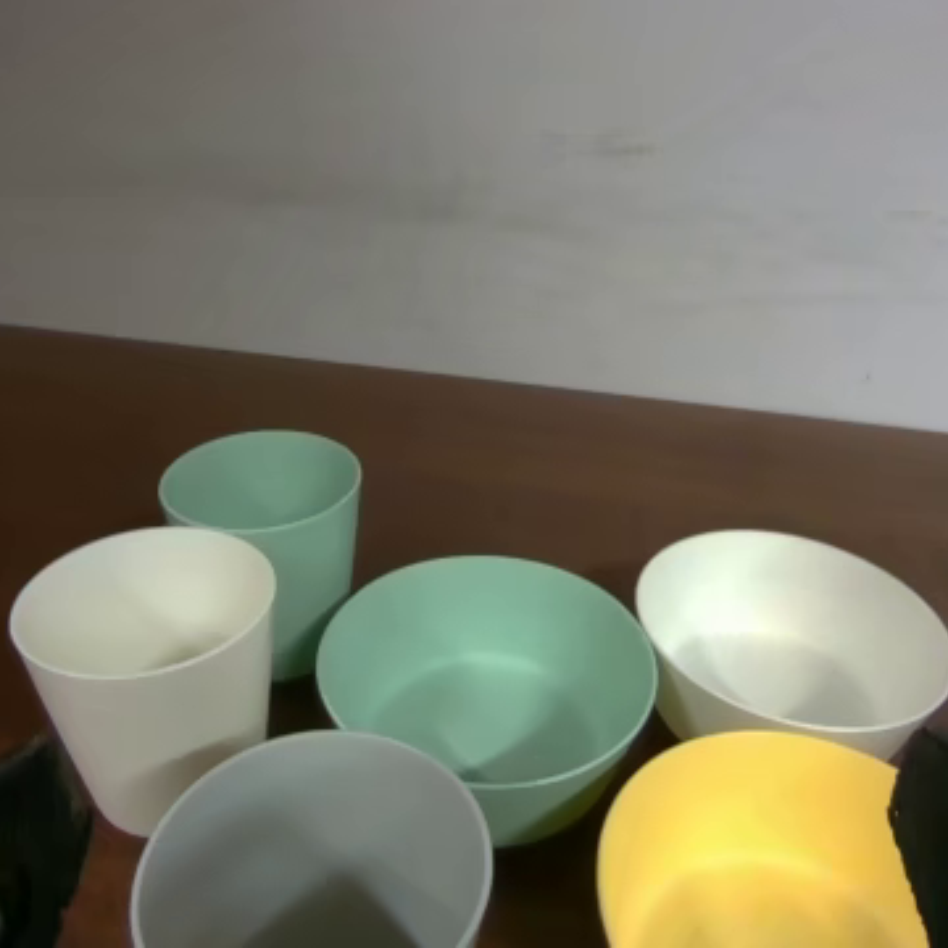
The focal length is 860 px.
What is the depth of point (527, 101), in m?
0.55
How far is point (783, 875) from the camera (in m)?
0.28
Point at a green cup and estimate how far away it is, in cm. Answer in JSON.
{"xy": [264, 485], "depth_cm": 37.1}
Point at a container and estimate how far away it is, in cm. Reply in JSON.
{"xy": [317, 851], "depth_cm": 22.8}
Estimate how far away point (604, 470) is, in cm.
53.4
